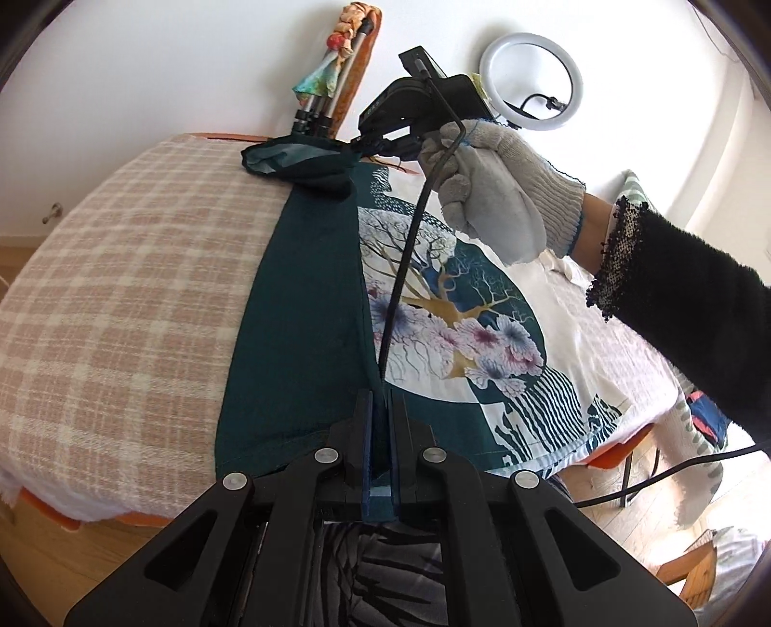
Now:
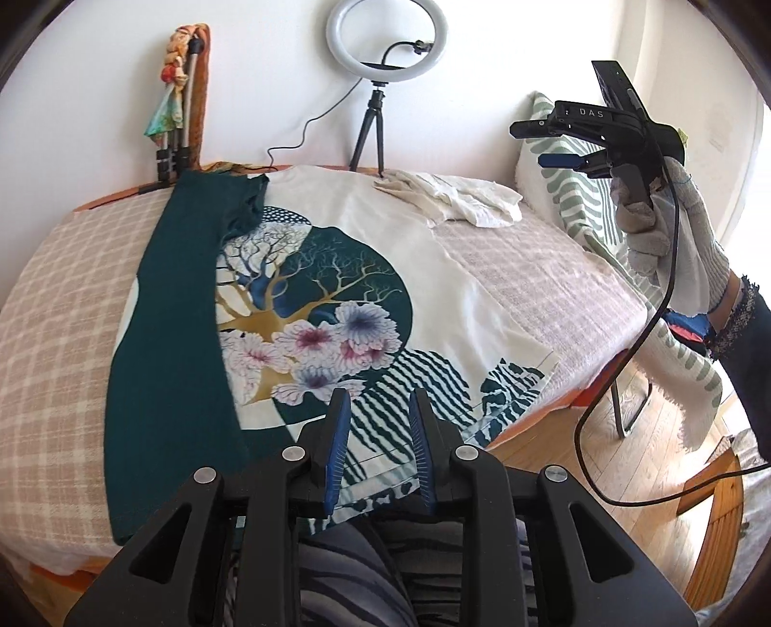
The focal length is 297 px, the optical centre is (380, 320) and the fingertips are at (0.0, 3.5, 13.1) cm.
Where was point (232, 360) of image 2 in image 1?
[425, 335]
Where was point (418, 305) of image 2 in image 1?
[546, 334]
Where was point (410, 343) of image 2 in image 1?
[548, 362]
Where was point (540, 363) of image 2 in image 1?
[619, 405]
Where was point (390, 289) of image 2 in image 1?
[526, 315]
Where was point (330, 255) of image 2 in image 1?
[480, 270]
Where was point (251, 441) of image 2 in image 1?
[452, 411]
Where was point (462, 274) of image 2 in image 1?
[570, 318]
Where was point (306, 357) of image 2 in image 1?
[483, 351]
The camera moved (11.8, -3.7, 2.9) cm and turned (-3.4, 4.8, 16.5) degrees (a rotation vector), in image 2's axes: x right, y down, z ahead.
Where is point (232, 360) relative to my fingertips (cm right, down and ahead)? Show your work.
In image 1: (425, 335)
Lens distortion: too large to triangulate
Depth: about 18.8 cm
Right of the camera: about -10.3 cm
Down from the camera: about 2.8 cm
Offset = (right, down, depth) - fingertips = (-10.3, 2.8, 18.8) - (0.0, 3.5, 13.1) = (-10.3, -0.7, 5.7) cm
Would the fingertips close on that exact spot? no
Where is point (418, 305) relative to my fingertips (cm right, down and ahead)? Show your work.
In image 1: (546, 334)
Lens distortion: too large to triangulate
Depth: about 27.5 cm
Right of the camera = (x - centre x) * depth / focal length = (418 - 380) * 27.5 / 297 = 3.5 cm
Down from the camera = (y - centre y) * depth / focal length = (305 - 320) * 27.5 / 297 = -1.4 cm
Offset = (right, down, depth) - fingertips = (3.5, -1.4, 27.5) - (0.0, 3.5, 13.1) = (3.5, -4.9, 14.4) cm
Would the fingertips close on that exact spot? no
